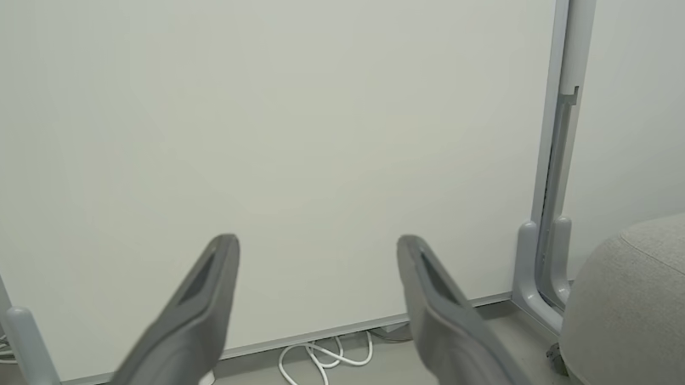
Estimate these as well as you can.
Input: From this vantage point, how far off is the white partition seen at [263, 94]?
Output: That's 65.0 centimetres.
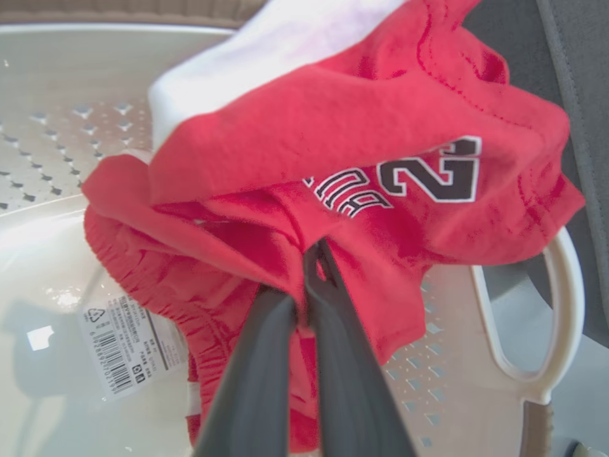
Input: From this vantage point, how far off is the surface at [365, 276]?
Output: That's 11.3 centimetres.
